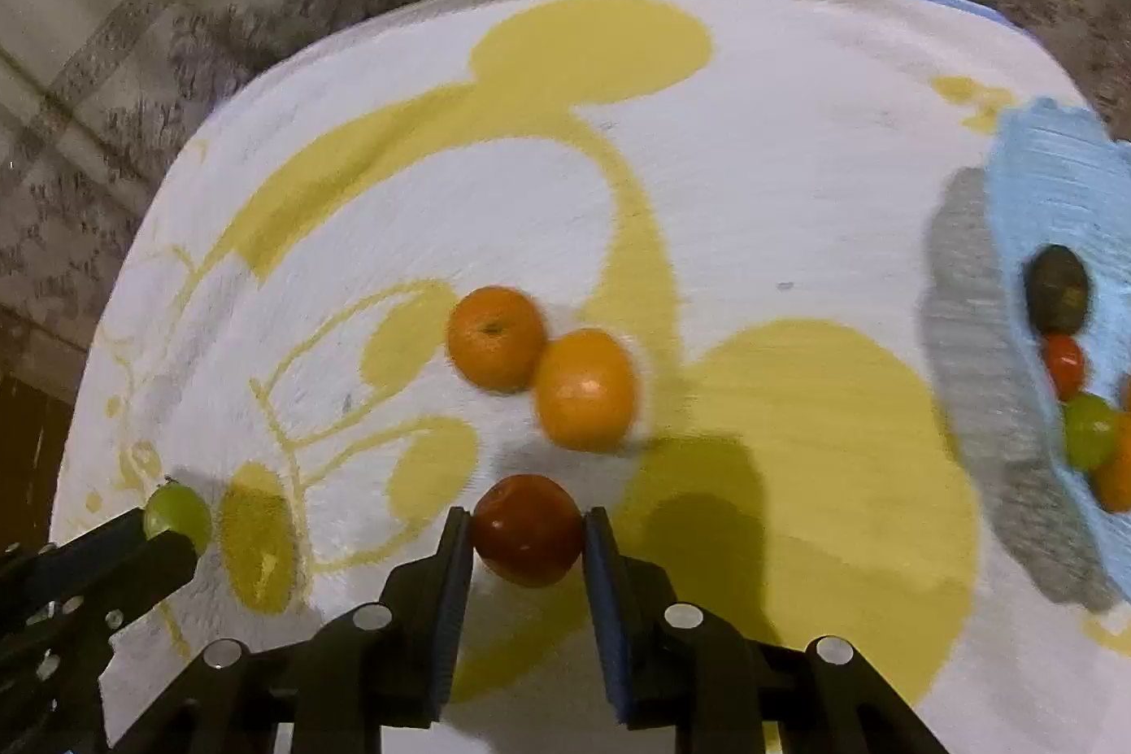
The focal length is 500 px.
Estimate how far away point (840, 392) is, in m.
0.155
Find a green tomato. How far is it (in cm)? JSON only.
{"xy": [177, 507], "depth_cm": 14.1}
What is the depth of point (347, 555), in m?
0.199
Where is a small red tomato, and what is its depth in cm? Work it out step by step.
Position in the image: (526, 528)
Edge pixels: (482, 497), (573, 564)
Size in pixels = √((573 − 482)² + (564 − 497)²) = 113 px
Real size ≈ 2.9 cm
Depth = focal length × real size ÷ size in pixels = 500 × 2.9 ÷ 113 = 12.8 cm
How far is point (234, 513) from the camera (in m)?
0.225
